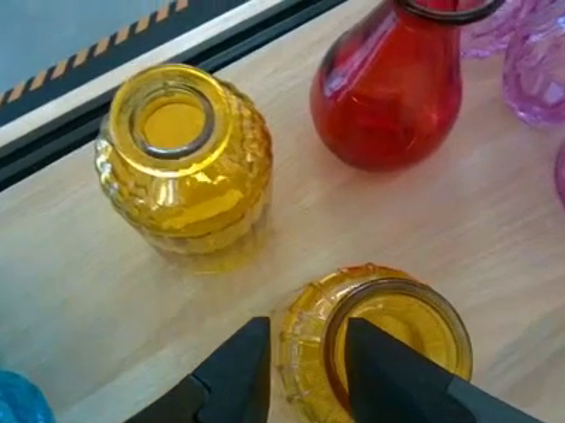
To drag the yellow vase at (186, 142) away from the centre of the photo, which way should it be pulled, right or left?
left
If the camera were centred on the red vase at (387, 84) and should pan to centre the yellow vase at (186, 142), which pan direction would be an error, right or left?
right
